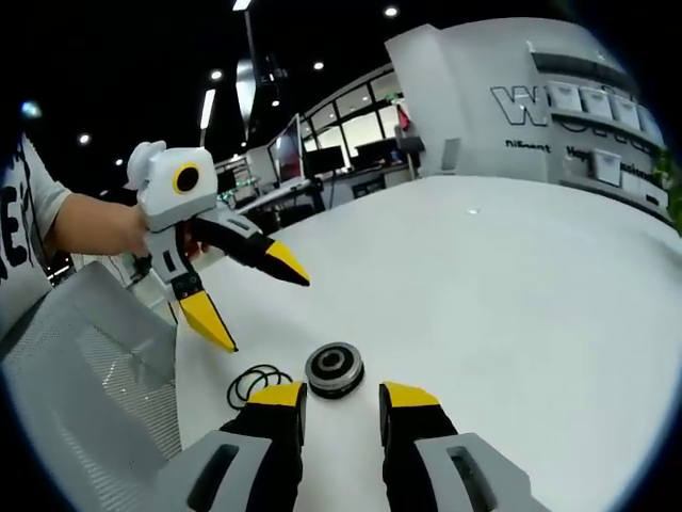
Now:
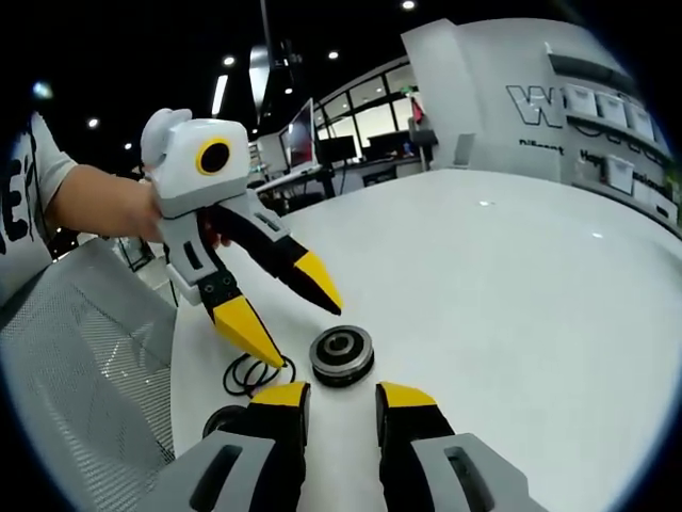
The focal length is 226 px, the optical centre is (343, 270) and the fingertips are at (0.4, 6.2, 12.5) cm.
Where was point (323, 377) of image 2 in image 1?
[318, 390]
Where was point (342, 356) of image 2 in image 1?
[334, 371]
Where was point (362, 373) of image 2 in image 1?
[354, 385]
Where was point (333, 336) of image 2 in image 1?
[325, 353]
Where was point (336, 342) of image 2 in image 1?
[328, 359]
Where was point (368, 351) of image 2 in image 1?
[358, 365]
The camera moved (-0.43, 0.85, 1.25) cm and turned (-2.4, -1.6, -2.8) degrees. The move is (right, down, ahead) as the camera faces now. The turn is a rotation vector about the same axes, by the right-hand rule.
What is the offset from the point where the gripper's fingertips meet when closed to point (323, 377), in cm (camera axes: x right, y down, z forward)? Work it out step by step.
Match in image 1: (318, 390)
Lens distortion: small
Corrected for the turn = (318, 390) rotated by (2.4, 1.6, 2.8) degrees = (319, 377)
Disparity in x = 319 − 323 = -4 px, too small to triangulate
Estimated depth ≈ 13.1 cm
Right of the camera ≈ -1.3 cm
Down from the camera ≈ 6.7 cm
From the fingertips = (right, down, depth) − fingertips = (-1.3, 6.7, 13.1) − (0.4, 6.2, 12.5) = (-1.7, 0.5, 0.6) cm
Would the fingertips close on that exact spot? maybe
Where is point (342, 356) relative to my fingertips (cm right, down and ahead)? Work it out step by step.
Match in image 1: (334, 371)
Lens distortion: small
Corrected for the turn = (334, 371) rotated by (2.4, 1.6, 2.8) degrees = (336, 359)
Disparity in x = 336 − 342 = -6 px, too small to triangulate
Estimated depth ≈ 13.1 cm
Right of the camera ≈ -0.1 cm
Down from the camera ≈ 5.3 cm
From the fingertips = (right, down, depth) − fingertips = (-0.1, 5.3, 13.1) − (0.4, 6.2, 12.5) = (-0.5, -0.9, 0.6) cm
Would the fingertips close on that exact spot? maybe
